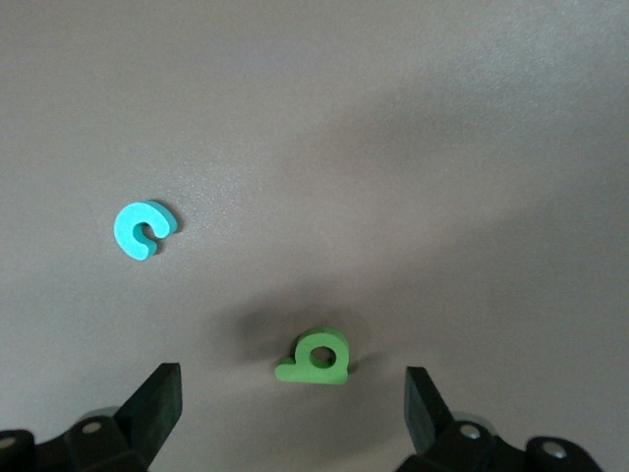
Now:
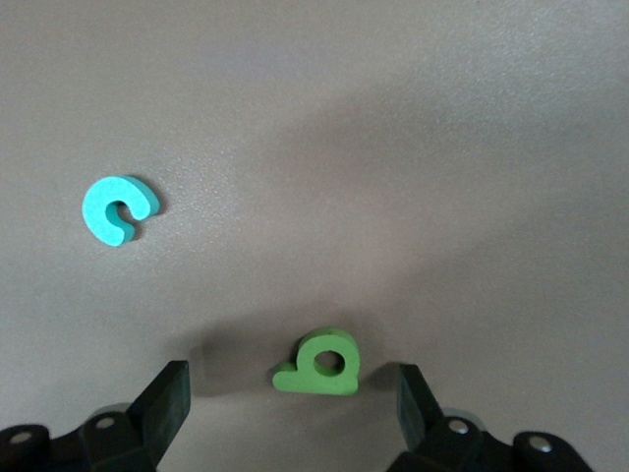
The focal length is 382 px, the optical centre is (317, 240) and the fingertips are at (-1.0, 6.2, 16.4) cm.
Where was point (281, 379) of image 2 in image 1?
[283, 371]
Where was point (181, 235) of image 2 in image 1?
[195, 249]
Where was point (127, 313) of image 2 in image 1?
[151, 315]
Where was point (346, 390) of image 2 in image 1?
[338, 380]
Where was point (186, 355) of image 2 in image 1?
[200, 351]
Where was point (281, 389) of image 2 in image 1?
[283, 379]
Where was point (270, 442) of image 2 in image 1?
[275, 424]
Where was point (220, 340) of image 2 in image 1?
[229, 337]
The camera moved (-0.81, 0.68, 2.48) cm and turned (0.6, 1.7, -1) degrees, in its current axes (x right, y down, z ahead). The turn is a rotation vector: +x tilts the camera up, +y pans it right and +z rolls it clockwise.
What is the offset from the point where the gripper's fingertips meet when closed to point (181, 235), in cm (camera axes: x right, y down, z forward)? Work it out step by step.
Match in image 1: (195, 249)
Lens distortion: small
With the camera's turn undone = (195, 249) rotated by (-0.6, -1.7, 1) degrees = (182, 251)
Parallax in y = 251 - 235 = 16 px
Pixels from centre = 251 - 240 = 11 px
Depth = (focal length * move down - pixels from centre * move ahead) / parallax = (382 * 0.68 - 11 * 2.48) / 16 = (259.76 - 27.28) / 16 = 232.48 / 16 = 14.5 cm
Right of the camera = (x - centre x) * depth / focal length = (181 - 317) * 14.5 / 382 = -5.2 cm
Down from the camera = (y - centre y) * depth / focal length = (235 - 240) * 14.5 / 382 = -0.2 cm
From the fingertips = (right, down, depth) - fingertips = (-5.2, -0.2, 14.5) - (-1.0, 6.2, 16.4) = (-4.2, -6.4, -1.9) cm
Between the fingers? no
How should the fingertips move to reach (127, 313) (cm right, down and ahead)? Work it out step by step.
Match in image 1: (151, 315)
Lens distortion: small
With the camera's turn undone = (151, 315) rotated by (-0.6, -1.7, 1) degrees = (136, 317)
Parallax in x = 136 - 127 = 9 px, too small to triangulate
Depth ≈ 15.1 cm
Right of the camera = (x - centre x) * depth / focal length = (127 - 317) * 15.1 / 382 = -7.5 cm
Down from the camera = (y - centre y) * depth / focal length = (313 - 240) * 15.1 / 382 = 2.9 cm
From the fingertips = (right, down, depth) - fingertips = (-7.5, 2.9, 15.1) - (-1.0, 6.2, 16.4) = (-6.5, -3.3, -1.3) cm
Between the fingers? no
